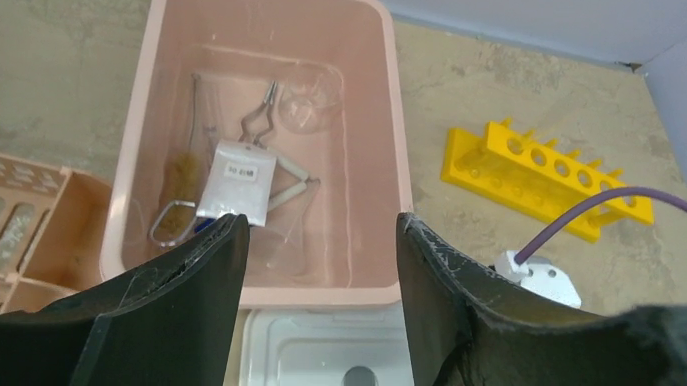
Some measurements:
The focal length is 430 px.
Is advancing the gripper 0.59 metres enough to take its fingertips past the pink tub at (244, 21)?
1: Yes
2: No
1: Yes
what side of the gripper is the yellow holed tube rack at (506, 166) on, horizontally speaking, in this image?
1: right
2: left
1: right
In camera-relative terms, what left/right, up/down and forward/back movement carries the pink tub at (244, 21) to the position of the yellow holed tube rack at (506, 166)?
1: right: 0.286 metres, down: 0.150 metres, forward: 0.051 metres
2: right: 0.286 metres, up: 0.150 metres, forward: 0.051 metres
3: left: 0.286 metres, up: 0.150 metres, forward: 0.051 metres
4: left: 0.286 metres, down: 0.150 metres, forward: 0.051 metres
1: right: 0.286 metres, down: 0.150 metres, forward: 0.051 metres
